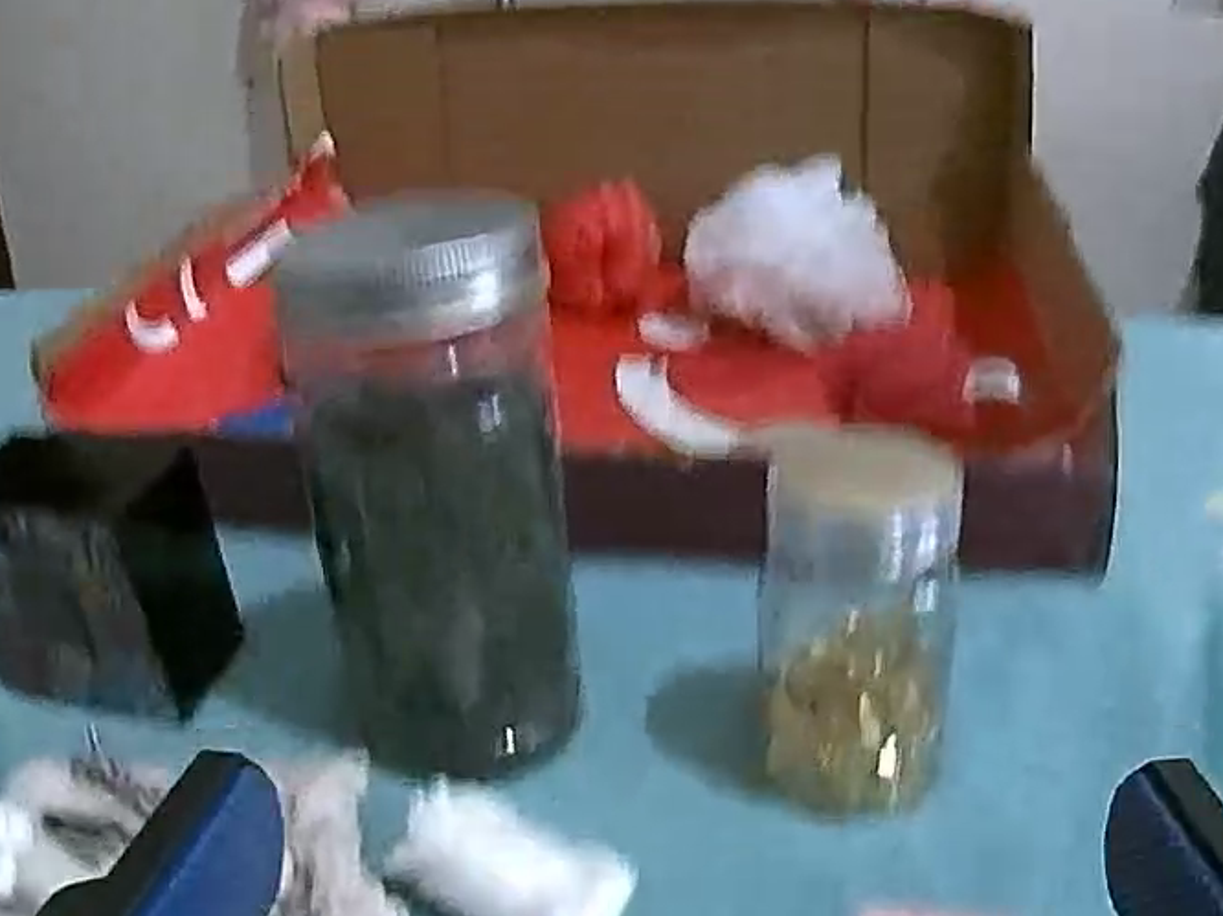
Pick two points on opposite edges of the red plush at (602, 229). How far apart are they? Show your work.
Physical size ≈ 5.9 cm
Opposite edges: (602, 184), (602, 314)
Size in pixels = 314 − 184 = 130 px
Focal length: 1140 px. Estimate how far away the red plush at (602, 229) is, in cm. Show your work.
Depth = focal length × physical size / size in pixels = 1140 × 5.9 / 130 = 51.7 cm
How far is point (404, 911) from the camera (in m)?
0.223
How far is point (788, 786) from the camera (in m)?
0.252
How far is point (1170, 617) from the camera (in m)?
0.308
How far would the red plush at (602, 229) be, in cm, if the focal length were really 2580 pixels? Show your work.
Depth = focal length × physical size / size in pixels = 2580 × 5.9 / 130 = 117.1 cm
